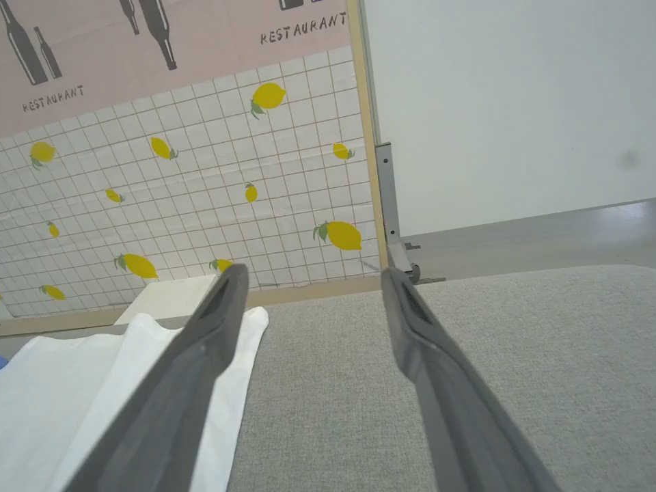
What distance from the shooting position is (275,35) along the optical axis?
0.655 m

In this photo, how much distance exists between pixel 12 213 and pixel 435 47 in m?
1.213

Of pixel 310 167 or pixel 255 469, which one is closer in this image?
pixel 255 469

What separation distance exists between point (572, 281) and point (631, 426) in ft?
0.547

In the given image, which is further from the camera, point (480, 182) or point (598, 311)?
point (480, 182)

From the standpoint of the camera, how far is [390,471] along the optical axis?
0.649ft

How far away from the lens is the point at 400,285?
0.102 meters

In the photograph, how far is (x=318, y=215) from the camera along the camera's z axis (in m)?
0.832

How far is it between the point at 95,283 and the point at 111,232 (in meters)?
0.211

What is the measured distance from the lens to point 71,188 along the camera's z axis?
0.822 m

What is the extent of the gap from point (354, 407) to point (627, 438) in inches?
6.48

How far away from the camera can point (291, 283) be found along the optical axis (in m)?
0.938

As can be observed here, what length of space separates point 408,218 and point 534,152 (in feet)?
1.208

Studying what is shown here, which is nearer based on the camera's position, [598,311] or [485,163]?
[598,311]

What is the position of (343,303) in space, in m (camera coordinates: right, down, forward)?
(0.016, 0.062, 0.369)

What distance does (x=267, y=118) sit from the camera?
2.392 feet

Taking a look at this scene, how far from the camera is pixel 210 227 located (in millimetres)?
863

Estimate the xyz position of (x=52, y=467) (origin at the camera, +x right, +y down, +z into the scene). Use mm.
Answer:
(-209, 169, 231)

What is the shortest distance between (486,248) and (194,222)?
2.795 feet

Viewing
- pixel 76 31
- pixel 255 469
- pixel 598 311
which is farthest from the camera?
pixel 76 31

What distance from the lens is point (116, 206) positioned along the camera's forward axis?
2.771 feet

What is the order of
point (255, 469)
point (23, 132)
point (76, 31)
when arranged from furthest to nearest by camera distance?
point (23, 132) → point (76, 31) → point (255, 469)

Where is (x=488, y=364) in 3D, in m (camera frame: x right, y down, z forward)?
(0.120, 0.089, 0.260)
